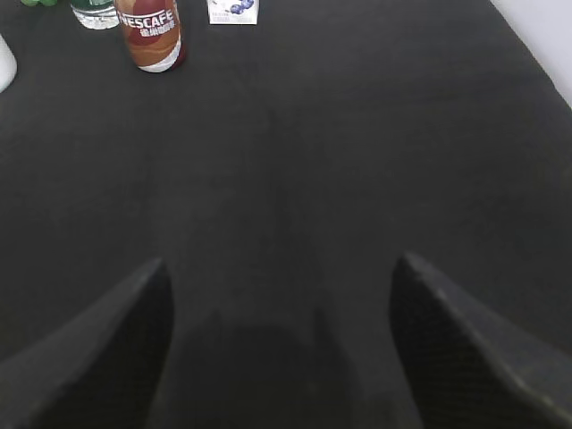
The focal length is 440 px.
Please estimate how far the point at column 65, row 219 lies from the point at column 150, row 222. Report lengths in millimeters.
around 64 mm

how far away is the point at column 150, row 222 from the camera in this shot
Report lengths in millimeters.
around 327 mm

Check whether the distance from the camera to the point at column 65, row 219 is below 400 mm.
yep

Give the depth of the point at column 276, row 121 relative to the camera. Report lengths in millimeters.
around 387 mm

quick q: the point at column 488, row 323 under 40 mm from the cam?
nope

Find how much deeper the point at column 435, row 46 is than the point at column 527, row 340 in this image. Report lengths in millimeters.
around 372 mm

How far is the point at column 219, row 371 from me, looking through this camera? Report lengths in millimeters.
around 266 mm

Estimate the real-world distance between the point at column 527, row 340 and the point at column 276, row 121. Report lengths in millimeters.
around 328 mm

